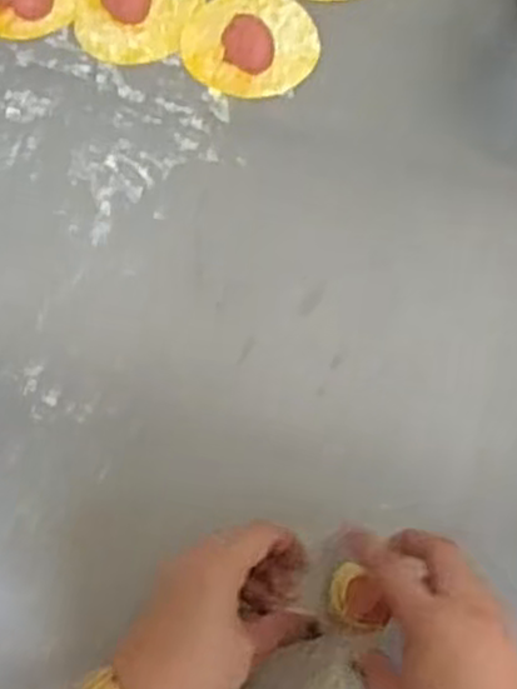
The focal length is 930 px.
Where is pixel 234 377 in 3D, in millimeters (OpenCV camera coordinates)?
(-14, 19, 543)

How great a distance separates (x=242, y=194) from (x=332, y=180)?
58mm

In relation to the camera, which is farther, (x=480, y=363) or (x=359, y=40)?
(x=359, y=40)

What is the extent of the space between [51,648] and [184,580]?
99 mm

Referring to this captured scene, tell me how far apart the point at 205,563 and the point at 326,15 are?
0.373m

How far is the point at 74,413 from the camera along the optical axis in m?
0.532

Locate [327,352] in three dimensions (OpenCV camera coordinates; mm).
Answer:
(40, 4, 551)

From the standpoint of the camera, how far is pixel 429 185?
589 millimetres

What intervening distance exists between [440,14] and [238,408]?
30.1 centimetres

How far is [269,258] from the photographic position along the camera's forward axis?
56.6 centimetres

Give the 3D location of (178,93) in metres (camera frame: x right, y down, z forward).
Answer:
(-0.053, -0.164, 0.599)

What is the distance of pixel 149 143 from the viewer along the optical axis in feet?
1.922

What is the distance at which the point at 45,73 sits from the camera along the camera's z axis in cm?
59.7

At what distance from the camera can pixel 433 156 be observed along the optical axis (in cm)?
59.6

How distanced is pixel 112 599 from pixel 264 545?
100mm

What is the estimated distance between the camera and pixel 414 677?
1.367 ft

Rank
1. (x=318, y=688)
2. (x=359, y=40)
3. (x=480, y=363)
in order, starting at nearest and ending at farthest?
(x=318, y=688)
(x=480, y=363)
(x=359, y=40)

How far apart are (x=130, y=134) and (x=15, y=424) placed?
0.655 ft

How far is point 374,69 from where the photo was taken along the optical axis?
612mm

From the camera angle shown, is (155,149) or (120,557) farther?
(155,149)

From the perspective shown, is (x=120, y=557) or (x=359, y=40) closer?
(x=120, y=557)

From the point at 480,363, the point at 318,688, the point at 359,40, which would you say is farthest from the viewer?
the point at 359,40

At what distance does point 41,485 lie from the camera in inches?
20.43
